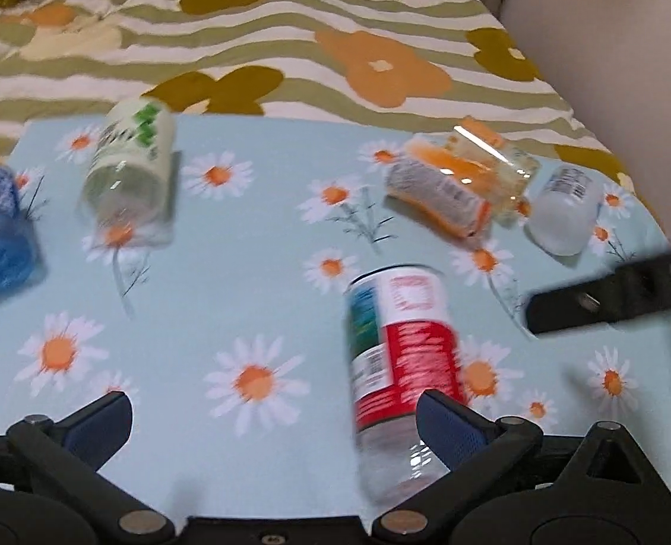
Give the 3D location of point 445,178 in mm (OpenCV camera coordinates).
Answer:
(82, -70, 318)

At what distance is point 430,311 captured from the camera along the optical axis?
239 millimetres

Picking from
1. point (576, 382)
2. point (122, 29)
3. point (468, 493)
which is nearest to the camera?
point (468, 493)

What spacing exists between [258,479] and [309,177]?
9.41 inches

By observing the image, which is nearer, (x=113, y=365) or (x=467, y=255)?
(x=113, y=365)

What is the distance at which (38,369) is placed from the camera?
23.3 cm

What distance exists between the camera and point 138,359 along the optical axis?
0.253 meters

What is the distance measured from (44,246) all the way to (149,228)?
8.6 cm

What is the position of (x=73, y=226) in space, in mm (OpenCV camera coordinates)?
(-200, -38, 298)

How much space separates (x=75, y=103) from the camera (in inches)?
26.22

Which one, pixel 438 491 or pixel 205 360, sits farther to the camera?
pixel 205 360

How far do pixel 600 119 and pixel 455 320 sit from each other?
3.129ft

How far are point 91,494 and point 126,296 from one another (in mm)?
238

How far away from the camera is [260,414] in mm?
249

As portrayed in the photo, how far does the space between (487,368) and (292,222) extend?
0.588ft

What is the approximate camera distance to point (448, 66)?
879 millimetres

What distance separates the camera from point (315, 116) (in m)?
0.655

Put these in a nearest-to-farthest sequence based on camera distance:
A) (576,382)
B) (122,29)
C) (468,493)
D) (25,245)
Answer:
1. (468,493)
2. (25,245)
3. (576,382)
4. (122,29)

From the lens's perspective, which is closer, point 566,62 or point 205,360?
point 205,360

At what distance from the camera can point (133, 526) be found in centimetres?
5.4

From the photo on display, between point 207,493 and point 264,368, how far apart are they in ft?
0.276

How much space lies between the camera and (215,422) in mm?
240

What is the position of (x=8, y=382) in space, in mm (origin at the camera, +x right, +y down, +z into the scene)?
(-209, 70, 222)
